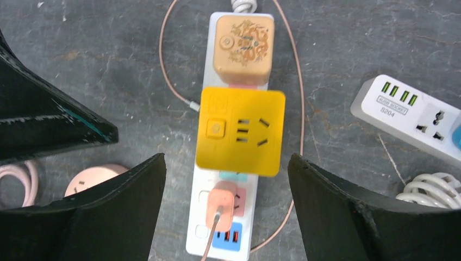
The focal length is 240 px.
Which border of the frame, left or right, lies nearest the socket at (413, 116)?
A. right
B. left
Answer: A.
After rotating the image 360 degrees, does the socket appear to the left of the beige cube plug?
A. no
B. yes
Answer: A.
